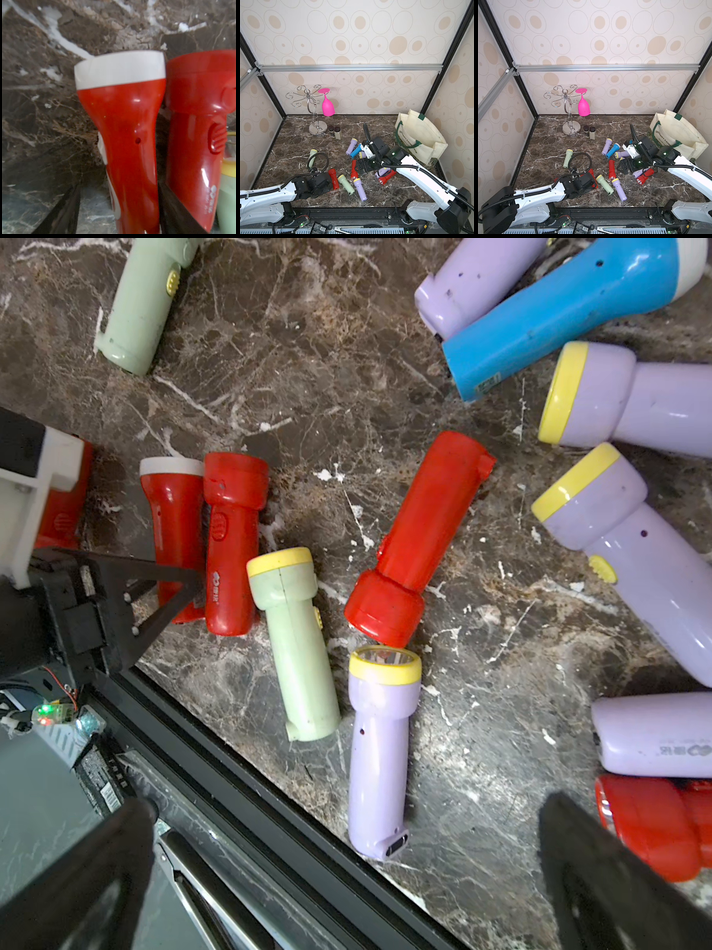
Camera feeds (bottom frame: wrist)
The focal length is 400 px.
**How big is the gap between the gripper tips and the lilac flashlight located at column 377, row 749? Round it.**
6 in

